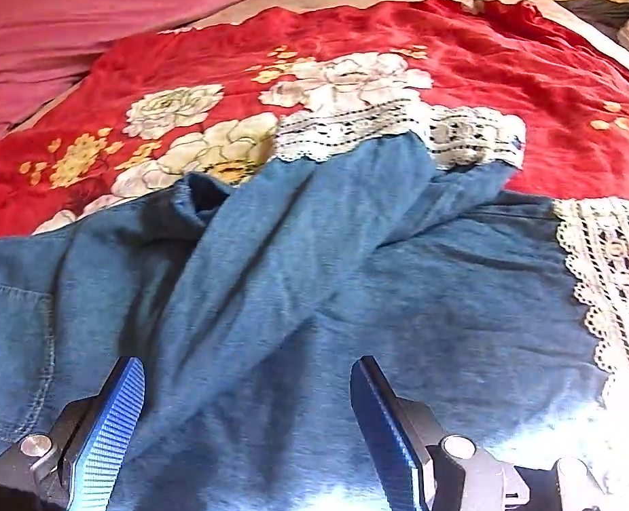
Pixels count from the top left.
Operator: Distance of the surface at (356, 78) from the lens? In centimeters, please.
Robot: around 38.7 centimeters
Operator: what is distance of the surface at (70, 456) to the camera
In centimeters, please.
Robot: around 6.4 centimeters
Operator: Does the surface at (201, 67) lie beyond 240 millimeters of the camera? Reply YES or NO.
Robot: YES
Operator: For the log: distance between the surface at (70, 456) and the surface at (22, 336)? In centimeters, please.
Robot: around 19.1 centimeters
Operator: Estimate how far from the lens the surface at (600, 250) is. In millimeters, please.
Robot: around 196 millimeters
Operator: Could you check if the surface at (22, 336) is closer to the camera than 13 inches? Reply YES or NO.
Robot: YES
